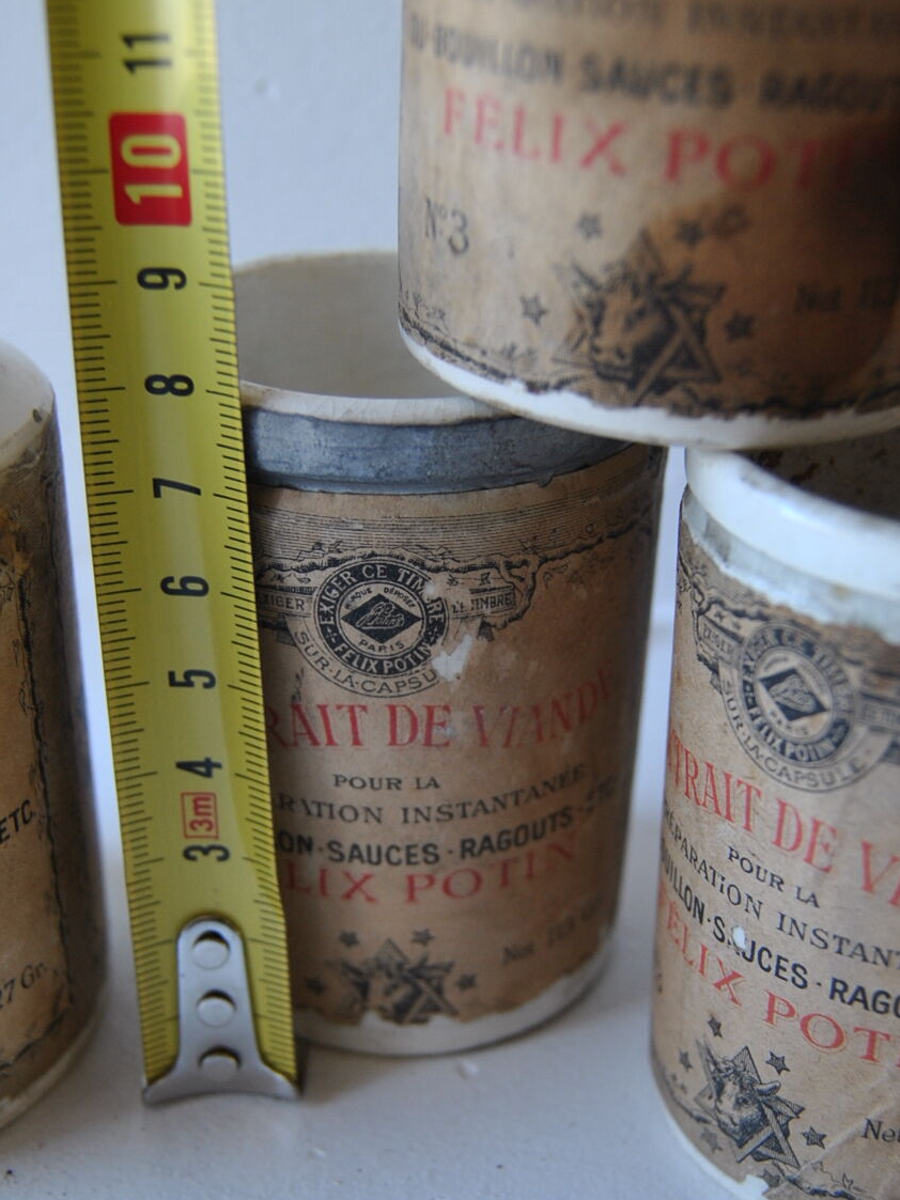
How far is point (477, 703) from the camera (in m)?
0.164
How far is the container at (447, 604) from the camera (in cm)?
19.3
